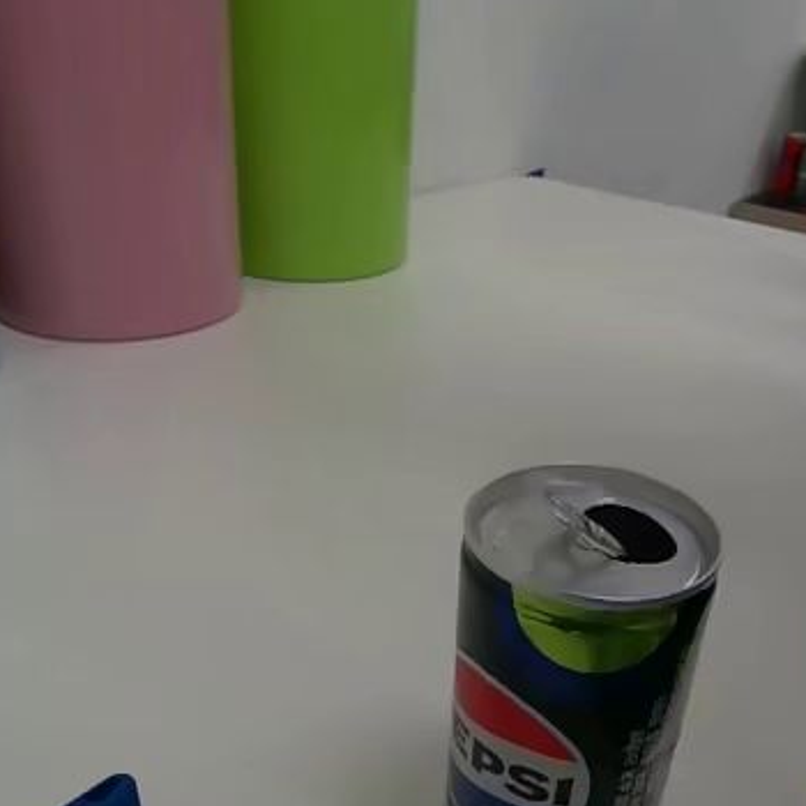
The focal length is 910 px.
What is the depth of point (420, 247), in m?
0.728
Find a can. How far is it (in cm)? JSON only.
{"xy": [579, 629], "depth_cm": 16.8}
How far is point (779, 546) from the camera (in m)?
0.377
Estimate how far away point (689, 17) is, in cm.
115.6
